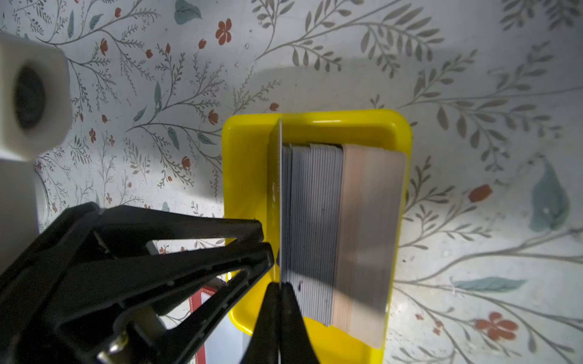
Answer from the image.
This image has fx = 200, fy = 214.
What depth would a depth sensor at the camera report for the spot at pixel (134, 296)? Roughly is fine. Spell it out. Seventy-seven millimetres.
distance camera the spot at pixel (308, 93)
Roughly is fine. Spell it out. One hundred thirty-four millimetres.
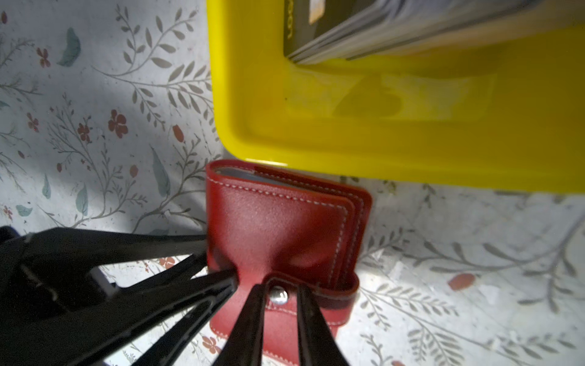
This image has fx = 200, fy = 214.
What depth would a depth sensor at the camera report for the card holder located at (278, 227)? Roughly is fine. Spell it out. Eighty-nine millimetres.
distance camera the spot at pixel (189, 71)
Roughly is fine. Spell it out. One hundred five millimetres.
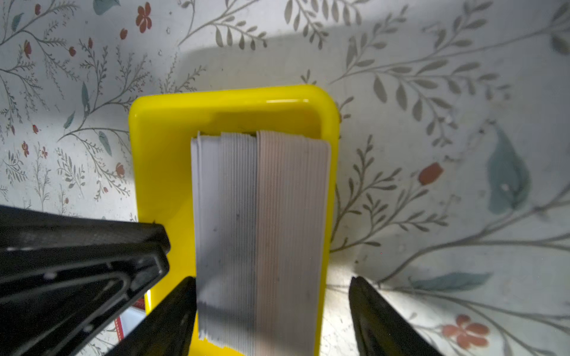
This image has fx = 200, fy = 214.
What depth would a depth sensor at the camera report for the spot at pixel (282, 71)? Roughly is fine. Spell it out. One hundred three millimetres.
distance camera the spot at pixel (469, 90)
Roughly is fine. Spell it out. Seventy-seven millimetres.
